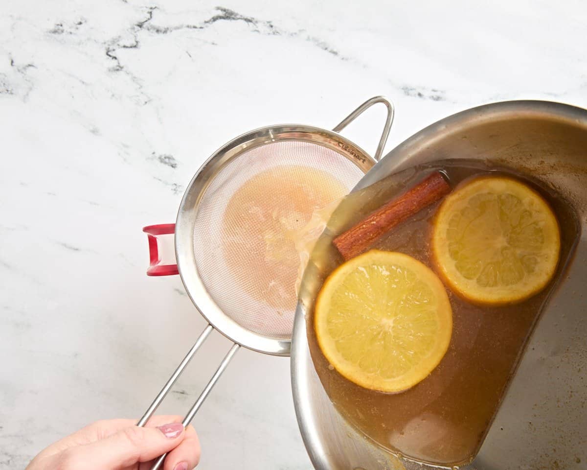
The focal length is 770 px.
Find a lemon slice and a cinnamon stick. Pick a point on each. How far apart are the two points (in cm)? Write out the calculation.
Lemon slice: at (383, 320), depth ~ 39.9 cm
Cinnamon stick: at (391, 215), depth ~ 40.2 cm
Gap across the image ~ 5.5 cm
Depth gap = 40.2 - 39.9 = 0.3 cm
Distance = sqrt(gap across the image**2 + depth gap**2) = sqrt(5.5**2 + 0.3**2) = 5.5 cm
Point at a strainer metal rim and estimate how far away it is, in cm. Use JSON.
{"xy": [191, 219], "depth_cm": 43.9}
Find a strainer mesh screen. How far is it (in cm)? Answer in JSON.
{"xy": [264, 227], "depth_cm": 44.6}
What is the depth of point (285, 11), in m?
0.473
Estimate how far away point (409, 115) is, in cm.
46.7
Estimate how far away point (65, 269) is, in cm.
47.3
